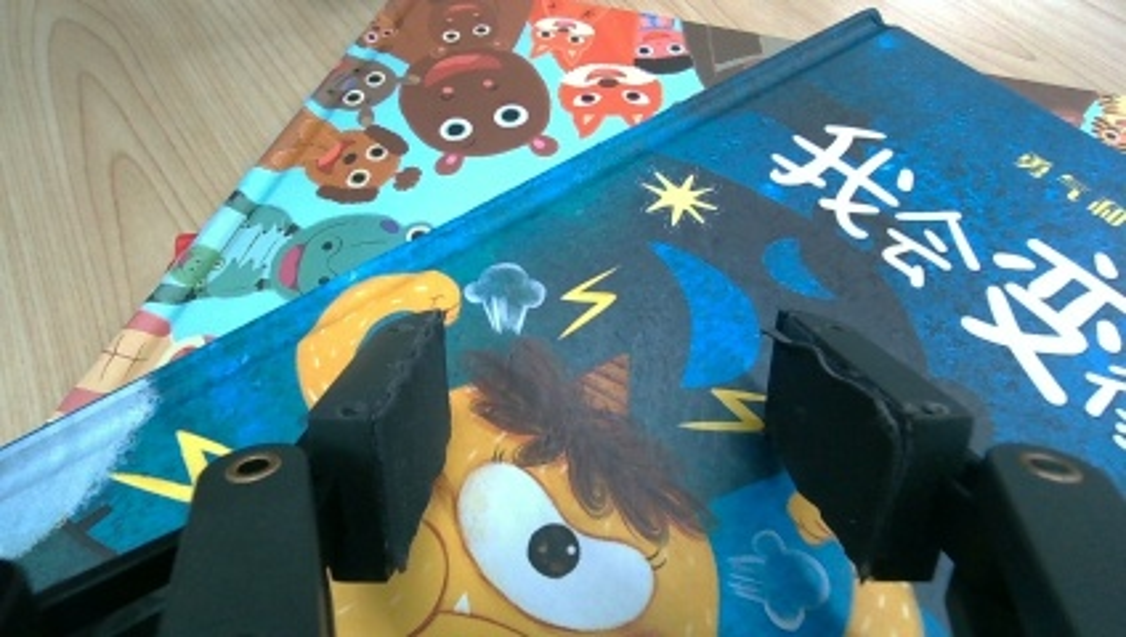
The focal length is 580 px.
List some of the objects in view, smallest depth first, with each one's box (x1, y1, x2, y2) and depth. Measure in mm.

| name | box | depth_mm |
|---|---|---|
| blue picture book | [0, 13, 1126, 634] | 102 |
| colorful animal book | [58, 0, 1126, 411] | 162 |

